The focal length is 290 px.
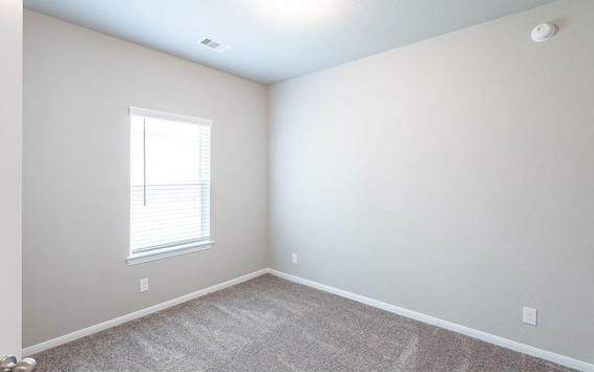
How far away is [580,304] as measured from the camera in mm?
2089

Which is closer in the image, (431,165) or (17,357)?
(17,357)

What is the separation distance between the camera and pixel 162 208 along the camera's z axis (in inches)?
125

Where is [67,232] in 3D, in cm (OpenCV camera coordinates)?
(-194, 39, 252)

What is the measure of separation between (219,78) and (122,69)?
42.9 inches

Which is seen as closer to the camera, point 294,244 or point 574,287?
point 574,287

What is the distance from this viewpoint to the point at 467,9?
222 centimetres

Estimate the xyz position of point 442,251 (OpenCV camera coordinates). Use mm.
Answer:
(1344, 602, 2707)

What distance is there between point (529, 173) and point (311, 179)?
218cm

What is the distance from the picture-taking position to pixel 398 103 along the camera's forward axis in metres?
2.92

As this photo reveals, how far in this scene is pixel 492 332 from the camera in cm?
245

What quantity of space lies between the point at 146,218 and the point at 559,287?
362cm

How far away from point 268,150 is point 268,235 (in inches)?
48.2

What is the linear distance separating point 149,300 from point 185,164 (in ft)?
4.75

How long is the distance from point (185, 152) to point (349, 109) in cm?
192

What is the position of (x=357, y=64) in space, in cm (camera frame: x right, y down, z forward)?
(67, -135, 320)

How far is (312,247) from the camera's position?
371cm

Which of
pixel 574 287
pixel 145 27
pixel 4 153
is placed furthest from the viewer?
pixel 145 27

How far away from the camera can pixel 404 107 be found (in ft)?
9.45

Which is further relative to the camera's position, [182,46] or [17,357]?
[182,46]

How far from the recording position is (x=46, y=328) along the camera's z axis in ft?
7.96

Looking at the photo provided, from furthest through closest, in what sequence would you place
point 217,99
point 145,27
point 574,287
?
point 217,99
point 145,27
point 574,287

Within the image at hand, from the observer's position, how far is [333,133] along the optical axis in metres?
3.45
